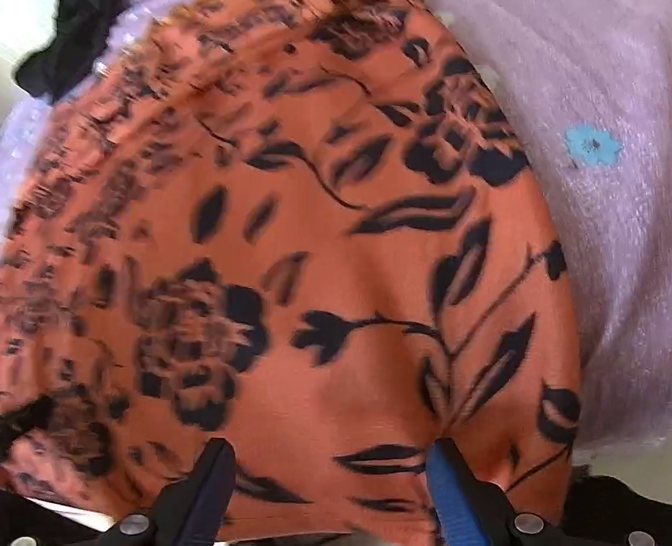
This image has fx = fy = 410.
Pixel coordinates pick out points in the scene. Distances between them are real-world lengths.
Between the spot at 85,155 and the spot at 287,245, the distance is 25.9 centimetres.
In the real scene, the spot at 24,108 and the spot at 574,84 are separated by 104.7 centimetres, point to point.
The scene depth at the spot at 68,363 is 19.1 centimetres.
